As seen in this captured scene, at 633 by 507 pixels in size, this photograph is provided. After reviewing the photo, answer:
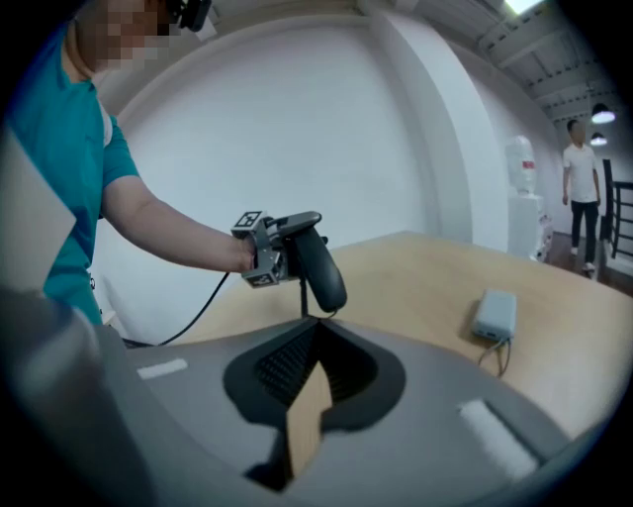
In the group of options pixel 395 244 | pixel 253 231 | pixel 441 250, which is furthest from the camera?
pixel 395 244

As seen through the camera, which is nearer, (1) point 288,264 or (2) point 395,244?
(1) point 288,264

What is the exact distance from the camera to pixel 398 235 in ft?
2.536

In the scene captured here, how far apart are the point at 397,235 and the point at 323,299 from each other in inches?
28.28

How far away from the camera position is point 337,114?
0.675m

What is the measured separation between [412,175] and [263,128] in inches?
36.17

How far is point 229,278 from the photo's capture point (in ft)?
2.831

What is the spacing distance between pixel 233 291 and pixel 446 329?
69.7cm

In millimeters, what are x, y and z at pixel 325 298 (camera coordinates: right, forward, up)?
(12, 228, -76)

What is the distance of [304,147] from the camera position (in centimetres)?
71.7

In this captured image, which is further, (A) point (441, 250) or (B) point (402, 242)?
(B) point (402, 242)

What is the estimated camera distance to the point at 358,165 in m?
0.747

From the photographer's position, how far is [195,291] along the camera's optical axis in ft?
2.884

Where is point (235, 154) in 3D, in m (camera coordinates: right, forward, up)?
(-0.472, 0.707, 0.547)

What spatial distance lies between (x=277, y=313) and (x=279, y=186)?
65.3cm

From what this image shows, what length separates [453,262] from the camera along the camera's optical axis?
347mm

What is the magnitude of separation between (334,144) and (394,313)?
844 millimetres

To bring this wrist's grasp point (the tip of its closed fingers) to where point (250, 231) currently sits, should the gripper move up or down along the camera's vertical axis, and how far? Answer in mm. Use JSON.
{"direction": "up", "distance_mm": 90}

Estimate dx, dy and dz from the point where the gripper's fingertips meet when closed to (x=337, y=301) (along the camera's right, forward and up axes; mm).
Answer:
(38, 122, -28)

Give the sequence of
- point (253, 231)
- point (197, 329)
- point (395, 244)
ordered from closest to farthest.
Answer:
point (253, 231) < point (197, 329) < point (395, 244)

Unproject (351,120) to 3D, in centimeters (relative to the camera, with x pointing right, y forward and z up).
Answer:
(19.1, 68.5, 74.5)

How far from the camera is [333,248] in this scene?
84.3cm

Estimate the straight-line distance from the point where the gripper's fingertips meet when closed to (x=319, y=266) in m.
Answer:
0.139

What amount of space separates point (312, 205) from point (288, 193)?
144mm

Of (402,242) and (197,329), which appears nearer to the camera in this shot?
(197,329)

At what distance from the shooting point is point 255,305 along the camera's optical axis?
429 mm

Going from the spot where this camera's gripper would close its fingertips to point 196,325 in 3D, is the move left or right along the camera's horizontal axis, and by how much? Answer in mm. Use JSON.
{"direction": "left", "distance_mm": 377}
